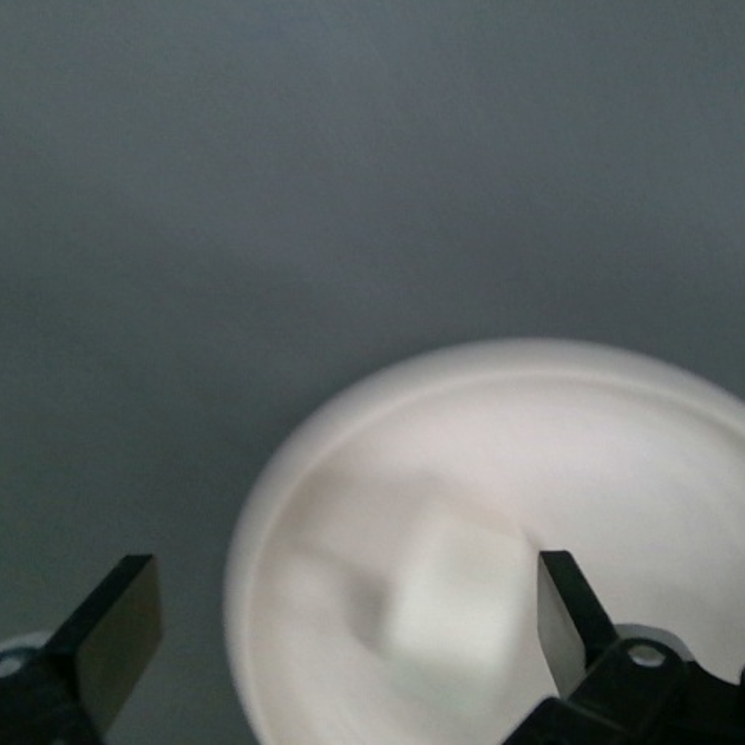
alignment offset from the tool axis to the plate at (688,494):
10 centimeters right, then 1 centimeter up.
range to the small white bun at (454,605) from gripper tips:
8 centimeters.
the plate at (688,494) offset from the jaw tips along pointing direction:
4 centimeters.
